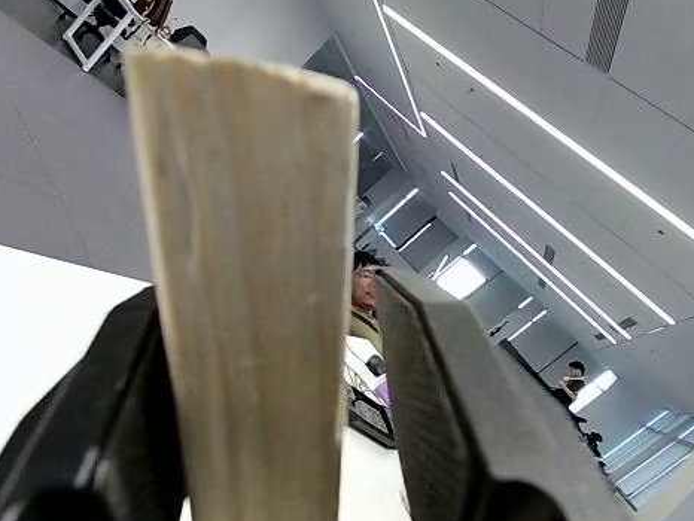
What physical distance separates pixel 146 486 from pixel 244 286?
3.0 centimetres

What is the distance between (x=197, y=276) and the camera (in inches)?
2.30

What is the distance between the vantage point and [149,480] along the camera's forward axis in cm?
5.9

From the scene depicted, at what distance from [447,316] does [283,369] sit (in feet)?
0.085

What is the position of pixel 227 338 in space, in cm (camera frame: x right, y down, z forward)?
(-1.6, 1.1, 6.1)

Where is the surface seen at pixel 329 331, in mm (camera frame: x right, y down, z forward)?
(-2, 10, 63)

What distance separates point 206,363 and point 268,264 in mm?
17

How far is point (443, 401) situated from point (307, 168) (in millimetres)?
35

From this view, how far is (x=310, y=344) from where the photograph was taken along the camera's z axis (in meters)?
0.063

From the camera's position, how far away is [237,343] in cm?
6.1

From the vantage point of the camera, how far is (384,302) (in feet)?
0.270

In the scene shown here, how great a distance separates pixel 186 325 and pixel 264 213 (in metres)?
0.019

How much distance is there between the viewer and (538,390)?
0.210 ft

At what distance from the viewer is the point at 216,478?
67 mm

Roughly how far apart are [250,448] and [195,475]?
1.0cm

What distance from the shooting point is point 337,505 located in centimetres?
7.4

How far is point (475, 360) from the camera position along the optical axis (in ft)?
0.203

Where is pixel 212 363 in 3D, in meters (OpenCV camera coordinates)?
(-0.019, 0.014, 0.061)
